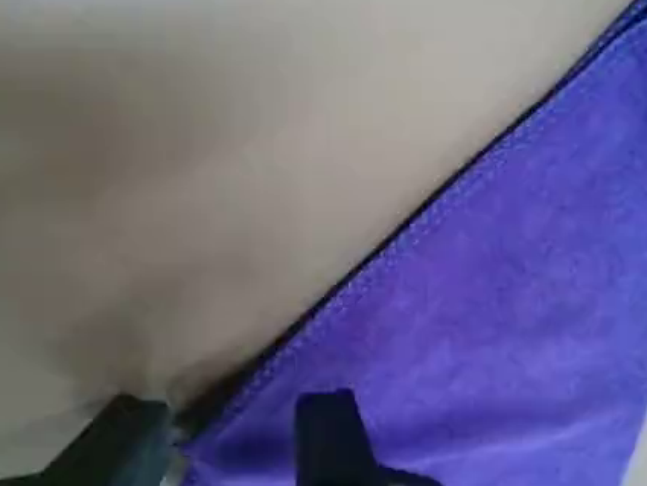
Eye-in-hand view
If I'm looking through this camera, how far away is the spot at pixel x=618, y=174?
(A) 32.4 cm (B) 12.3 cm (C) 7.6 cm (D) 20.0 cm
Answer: D
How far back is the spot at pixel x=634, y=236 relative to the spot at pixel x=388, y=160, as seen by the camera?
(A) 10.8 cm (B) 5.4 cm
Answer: B
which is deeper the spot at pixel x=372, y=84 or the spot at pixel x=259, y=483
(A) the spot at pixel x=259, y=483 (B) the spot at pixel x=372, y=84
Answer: A
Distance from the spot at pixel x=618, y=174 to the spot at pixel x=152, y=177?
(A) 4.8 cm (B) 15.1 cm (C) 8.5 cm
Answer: B
